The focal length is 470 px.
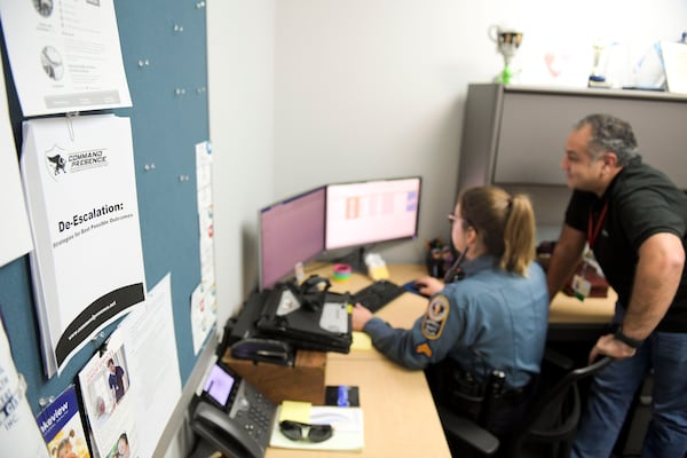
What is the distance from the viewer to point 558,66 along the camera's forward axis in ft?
7.62

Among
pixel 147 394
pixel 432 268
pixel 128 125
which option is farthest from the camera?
pixel 432 268

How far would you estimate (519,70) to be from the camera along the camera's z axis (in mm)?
2203

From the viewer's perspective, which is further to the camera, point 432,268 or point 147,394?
point 432,268

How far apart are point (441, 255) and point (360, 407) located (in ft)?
3.84

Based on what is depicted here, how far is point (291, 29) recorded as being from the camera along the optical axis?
86.5 inches

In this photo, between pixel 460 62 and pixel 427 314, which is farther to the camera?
pixel 460 62

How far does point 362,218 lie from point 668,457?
157cm

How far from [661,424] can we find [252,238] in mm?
1735

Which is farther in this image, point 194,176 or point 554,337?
point 554,337

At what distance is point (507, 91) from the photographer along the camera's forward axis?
1974 millimetres

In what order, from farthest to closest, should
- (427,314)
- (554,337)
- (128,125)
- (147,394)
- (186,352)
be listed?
(554,337) > (427,314) > (186,352) > (147,394) > (128,125)

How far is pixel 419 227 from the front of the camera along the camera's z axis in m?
2.54

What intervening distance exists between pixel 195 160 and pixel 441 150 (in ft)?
5.20

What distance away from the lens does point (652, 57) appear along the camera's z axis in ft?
7.54

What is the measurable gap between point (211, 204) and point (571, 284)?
5.90 feet

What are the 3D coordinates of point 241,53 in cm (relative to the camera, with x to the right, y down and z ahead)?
(-35, -60, 158)

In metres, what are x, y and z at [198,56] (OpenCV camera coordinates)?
(-0.34, -0.41, 1.10)

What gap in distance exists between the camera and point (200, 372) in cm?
121

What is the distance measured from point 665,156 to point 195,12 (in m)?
2.12

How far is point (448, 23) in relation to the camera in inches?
87.8

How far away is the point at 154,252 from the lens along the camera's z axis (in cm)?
87

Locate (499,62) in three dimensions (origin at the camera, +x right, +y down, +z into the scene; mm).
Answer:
(767, -818, 2285)
